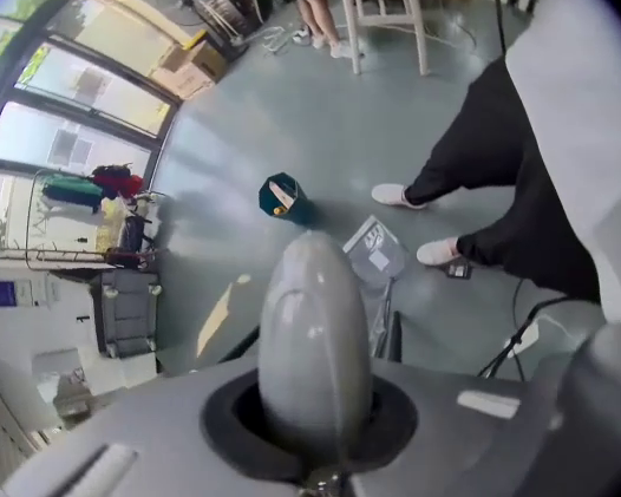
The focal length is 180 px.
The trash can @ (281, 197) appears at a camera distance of 2.7ft.
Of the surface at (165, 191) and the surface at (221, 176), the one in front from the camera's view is the surface at (221, 176).
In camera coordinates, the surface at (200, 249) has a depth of 4.2ft.
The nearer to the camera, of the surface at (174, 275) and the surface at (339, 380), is the surface at (339, 380).
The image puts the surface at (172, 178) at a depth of 5.1ft.
